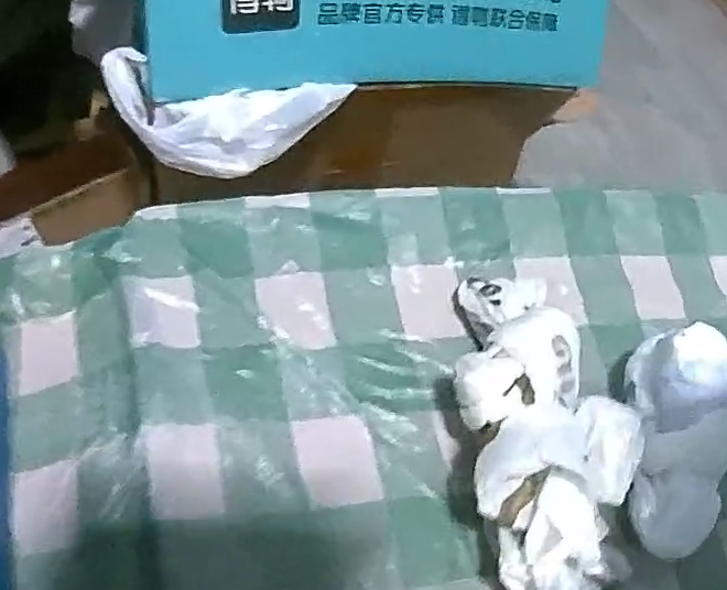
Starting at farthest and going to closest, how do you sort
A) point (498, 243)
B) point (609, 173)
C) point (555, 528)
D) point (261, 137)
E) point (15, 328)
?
point (609, 173)
point (261, 137)
point (498, 243)
point (15, 328)
point (555, 528)

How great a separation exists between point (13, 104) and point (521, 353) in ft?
2.354

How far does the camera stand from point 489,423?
23.2 cm

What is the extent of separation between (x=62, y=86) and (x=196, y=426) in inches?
26.89

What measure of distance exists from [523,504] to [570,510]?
0.052 ft

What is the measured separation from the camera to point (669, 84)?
1205 mm

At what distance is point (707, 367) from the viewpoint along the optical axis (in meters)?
0.241

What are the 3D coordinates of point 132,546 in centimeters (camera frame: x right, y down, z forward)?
(-7.8, 8.1, 20.5)

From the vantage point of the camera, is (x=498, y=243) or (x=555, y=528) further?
(x=498, y=243)

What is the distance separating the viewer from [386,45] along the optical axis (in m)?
0.469

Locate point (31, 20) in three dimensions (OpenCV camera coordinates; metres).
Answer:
(-0.249, -0.233, 0.455)

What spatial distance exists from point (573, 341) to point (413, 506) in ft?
0.288

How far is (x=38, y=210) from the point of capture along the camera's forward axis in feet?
1.949

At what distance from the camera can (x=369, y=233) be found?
0.302 m

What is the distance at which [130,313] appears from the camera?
0.837 ft

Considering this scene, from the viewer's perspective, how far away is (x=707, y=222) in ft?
1.126

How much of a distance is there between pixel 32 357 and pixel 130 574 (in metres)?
0.109

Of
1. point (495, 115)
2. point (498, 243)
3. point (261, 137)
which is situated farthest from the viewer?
point (495, 115)

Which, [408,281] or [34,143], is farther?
[34,143]

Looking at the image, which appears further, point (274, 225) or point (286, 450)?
point (274, 225)

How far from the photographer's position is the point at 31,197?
633mm

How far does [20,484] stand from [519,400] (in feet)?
0.617

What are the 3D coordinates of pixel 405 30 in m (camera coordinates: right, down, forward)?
(0.030, -0.196, 0.465)
